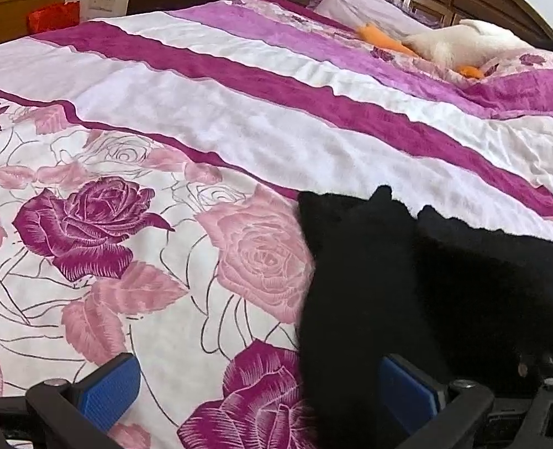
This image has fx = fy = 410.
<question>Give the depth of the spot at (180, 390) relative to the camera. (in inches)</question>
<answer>Roughly 6.6 in.</answer>
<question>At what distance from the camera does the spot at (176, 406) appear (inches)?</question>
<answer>I'd say 6.3 in.</answer>
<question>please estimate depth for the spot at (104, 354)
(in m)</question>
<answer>It's roughly 0.170 m from the lens.</answer>
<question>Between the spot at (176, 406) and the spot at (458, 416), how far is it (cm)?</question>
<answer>That's roughly 12.4 cm.</answer>
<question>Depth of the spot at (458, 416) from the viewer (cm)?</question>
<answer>That's 7.6 cm.</answer>
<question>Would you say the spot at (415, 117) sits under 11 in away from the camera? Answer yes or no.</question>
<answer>no</answer>
